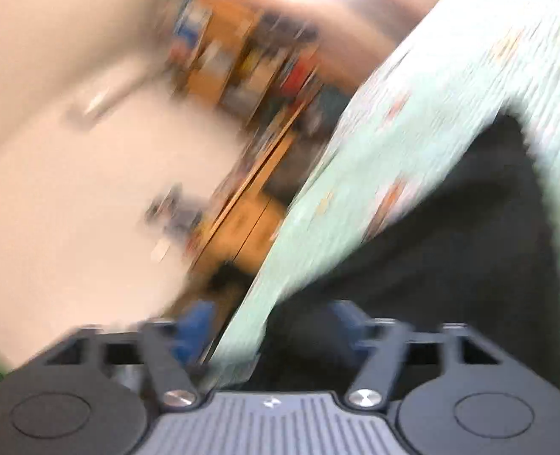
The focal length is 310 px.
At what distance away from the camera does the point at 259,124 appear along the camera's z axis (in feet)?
9.388

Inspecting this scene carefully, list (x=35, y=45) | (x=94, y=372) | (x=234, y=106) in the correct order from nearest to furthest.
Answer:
(x=94, y=372) < (x=35, y=45) < (x=234, y=106)

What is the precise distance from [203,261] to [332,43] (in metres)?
1.939

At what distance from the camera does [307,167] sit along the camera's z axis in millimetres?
2582

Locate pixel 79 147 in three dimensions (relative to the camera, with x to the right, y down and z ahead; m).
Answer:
(-1.579, -0.641, 2.104)

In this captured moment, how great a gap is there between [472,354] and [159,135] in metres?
2.768

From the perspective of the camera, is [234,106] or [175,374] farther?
[234,106]

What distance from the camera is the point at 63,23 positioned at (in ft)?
5.174

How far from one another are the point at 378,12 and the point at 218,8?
1261 millimetres

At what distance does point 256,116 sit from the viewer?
282.0cm

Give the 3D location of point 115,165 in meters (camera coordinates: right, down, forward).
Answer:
(-1.265, -0.482, 2.193)

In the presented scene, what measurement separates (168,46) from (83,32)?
111.8 cm

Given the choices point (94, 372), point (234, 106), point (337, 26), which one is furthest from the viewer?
point (234, 106)

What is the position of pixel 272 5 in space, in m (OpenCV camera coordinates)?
(-0.049, -1.851, 2.193)

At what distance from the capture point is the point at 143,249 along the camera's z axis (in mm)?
2022

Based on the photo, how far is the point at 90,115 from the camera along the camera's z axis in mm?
2224

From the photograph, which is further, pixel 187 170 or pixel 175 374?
pixel 187 170

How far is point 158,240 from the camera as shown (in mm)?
2102

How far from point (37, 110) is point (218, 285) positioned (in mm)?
2099

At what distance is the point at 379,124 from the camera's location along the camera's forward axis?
0.789 m

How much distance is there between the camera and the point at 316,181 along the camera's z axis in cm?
107.7

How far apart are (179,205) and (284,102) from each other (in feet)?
4.077
